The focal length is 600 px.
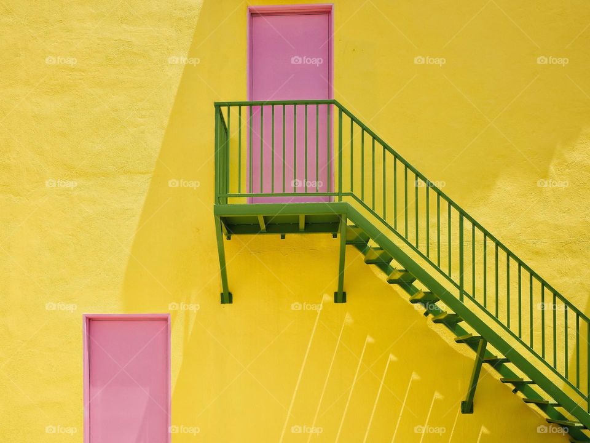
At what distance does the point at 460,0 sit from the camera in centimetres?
740

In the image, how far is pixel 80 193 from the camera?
7309mm

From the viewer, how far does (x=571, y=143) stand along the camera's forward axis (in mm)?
7254

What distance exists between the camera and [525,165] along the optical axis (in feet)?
23.7

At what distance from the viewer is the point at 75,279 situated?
7.18 meters

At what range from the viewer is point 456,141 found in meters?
7.25

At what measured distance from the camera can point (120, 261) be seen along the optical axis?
23.6ft

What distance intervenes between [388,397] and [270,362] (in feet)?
4.65

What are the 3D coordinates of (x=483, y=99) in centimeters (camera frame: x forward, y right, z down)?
(730, 231, -149)

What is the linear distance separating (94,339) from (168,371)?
1.00 metres

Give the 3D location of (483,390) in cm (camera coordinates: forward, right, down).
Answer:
(686, 217, 194)

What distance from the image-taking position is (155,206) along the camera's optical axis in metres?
7.26

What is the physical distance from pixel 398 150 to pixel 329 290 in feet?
6.21

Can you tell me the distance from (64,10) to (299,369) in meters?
5.31

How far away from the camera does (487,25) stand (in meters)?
7.36

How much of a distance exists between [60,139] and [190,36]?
206cm

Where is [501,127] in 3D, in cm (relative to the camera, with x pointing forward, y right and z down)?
(727, 252, -115)

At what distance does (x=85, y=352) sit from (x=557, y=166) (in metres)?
6.10
